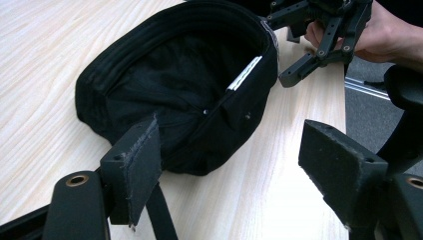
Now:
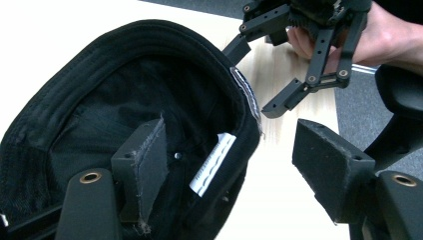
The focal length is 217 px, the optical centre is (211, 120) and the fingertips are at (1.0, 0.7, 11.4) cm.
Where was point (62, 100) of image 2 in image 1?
[122, 57]
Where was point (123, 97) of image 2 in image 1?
[166, 65]
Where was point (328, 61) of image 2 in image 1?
[336, 45]
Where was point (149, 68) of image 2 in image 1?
[190, 43]
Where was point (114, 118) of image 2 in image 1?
[156, 80]
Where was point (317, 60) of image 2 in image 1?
[327, 39]
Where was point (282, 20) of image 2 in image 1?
[302, 13]
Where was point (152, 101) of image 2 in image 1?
[188, 71]
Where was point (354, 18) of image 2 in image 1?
[358, 8]
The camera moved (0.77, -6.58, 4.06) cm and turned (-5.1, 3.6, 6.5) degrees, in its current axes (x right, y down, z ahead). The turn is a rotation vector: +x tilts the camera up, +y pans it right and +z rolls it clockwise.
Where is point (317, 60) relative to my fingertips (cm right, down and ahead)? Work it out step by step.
Match in image 1: (327, 39)
Lens distortion: small
Without the rotation = (327, 39) rotated by (5.1, -3.6, -6.5) degrees = (303, 7)
Parallax in y = 7 − 60 = -53 px
Pixels from centre = 7 − 120 = -113 px
Depth = (focal length × move down − pixels from centre × move ahead) ÷ parallax = (217 × (-6.58) − (-113) × 4.06) ÷ (-53) = (-1427.86 − (-458.78)) ÷ (-53) = -969.08 ÷ (-53) = 18.3 cm
Right of the camera = (x − centre x) × depth ÷ focal length = (317 − 211) × 18.3 ÷ 217 = 8.9 cm
Down from the camera = (y − centre y) × depth ÷ focal length = (60 − 120) × 18.3 ÷ 217 = -5.1 cm
Offset = (right, down, depth) − fingertips = (8.9, -5.1, 18.3) − (1.0, 0.7, 11.4) = (7.9, -5.8, 6.9) cm
Between the fingers? no
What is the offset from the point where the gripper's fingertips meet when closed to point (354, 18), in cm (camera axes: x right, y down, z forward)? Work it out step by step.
Match in image 1: (358, 8)
Lens distortion: small
Without the rotation = (358, 8) rotated by (5.1, -3.6, -6.5) degrees = (332, -28)
Parallax in y = -28 − 18 = -46 px
Pixels from centre = -28 − 120 = -148 px
Depth = (focal length × move down − pixels from centre × move ahead) ÷ parallax = (217 × (-6.58) − (-148) × 4.06) ÷ (-46) = (-1427.86 − (-600.88)) ÷ (-46) = -826.98 ÷ (-46) = 18.0 cm
Right of the camera = (x − centre x) × depth ÷ focal length = (354 − 211) × 18.0 ÷ 217 = 11.9 cm
Down from the camera = (y − centre y) × depth ÷ focal length = (18 − 120) × 18.0 ÷ 217 = -8.5 cm
Offset = (right, down, depth) − fingertips = (11.9, -8.5, 18.0) − (1.0, 0.7, 11.4) = (10.9, -9.2, 6.6) cm
Between the fingers? no
